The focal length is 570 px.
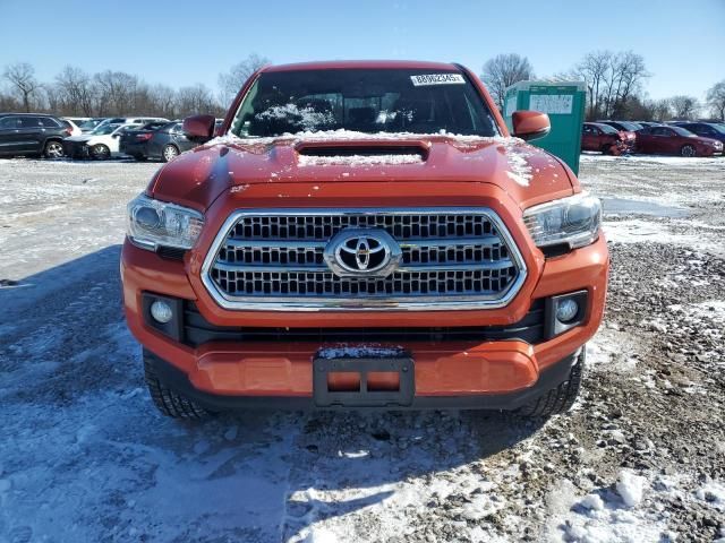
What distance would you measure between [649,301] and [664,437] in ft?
7.62

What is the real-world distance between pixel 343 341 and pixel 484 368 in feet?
1.76

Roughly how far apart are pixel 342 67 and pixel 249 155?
1.78 metres

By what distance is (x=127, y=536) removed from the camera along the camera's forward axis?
2119 millimetres

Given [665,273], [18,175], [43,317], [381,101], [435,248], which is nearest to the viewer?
[435,248]

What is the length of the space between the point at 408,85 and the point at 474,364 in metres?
2.36

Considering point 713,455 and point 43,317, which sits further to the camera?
point 43,317

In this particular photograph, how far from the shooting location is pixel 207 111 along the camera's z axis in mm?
73375

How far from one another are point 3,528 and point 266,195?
160cm

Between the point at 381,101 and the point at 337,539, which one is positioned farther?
the point at 381,101

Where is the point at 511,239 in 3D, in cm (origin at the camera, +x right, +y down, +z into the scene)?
(55, -12, 210)

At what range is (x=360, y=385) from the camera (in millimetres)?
2143

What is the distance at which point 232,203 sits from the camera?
210cm

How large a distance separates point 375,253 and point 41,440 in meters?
1.93

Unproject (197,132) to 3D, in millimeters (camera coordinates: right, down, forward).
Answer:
(-1106, -931, 3832)

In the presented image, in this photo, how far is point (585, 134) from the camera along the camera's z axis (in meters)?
27.4

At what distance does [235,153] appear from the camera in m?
2.63

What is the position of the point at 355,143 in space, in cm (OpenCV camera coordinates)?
(-3, -60, 265)

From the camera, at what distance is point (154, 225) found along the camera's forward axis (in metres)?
2.33

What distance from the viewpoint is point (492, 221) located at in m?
2.09

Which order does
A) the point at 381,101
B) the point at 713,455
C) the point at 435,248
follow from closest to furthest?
the point at 435,248, the point at 713,455, the point at 381,101

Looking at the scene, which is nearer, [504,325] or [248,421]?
[504,325]

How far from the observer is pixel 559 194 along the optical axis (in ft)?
7.55
